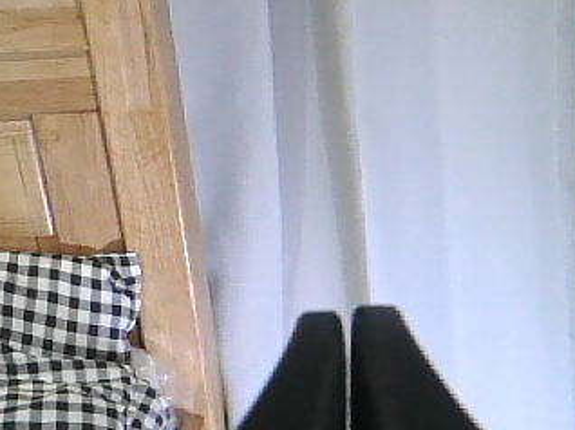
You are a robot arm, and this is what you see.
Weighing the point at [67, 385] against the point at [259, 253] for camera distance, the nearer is the point at [67, 385].
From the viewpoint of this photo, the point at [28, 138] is 81 cm away.
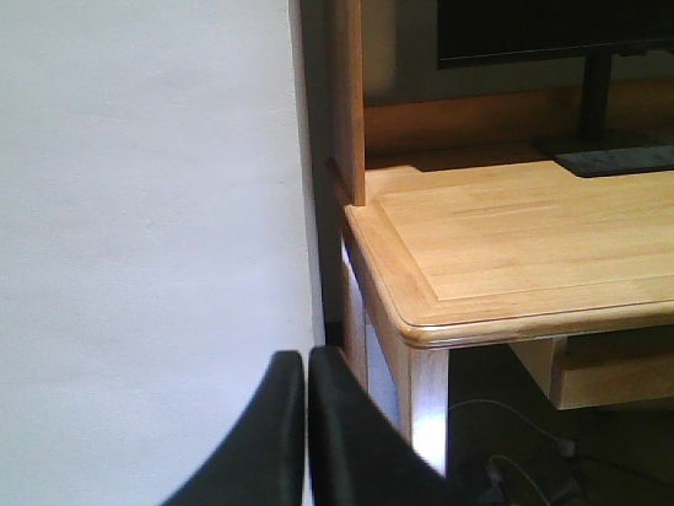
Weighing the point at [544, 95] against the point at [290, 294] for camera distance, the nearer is the point at [290, 294].
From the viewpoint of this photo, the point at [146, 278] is 79 cm away.
